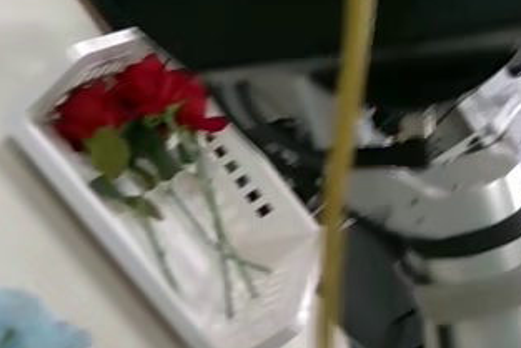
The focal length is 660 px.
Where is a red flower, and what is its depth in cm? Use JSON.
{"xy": [85, 110], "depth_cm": 69.3}
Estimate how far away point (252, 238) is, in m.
0.90
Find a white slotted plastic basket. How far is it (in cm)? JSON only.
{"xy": [257, 210], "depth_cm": 88.9}
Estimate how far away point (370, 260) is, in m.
3.60
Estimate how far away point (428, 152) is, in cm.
22.4
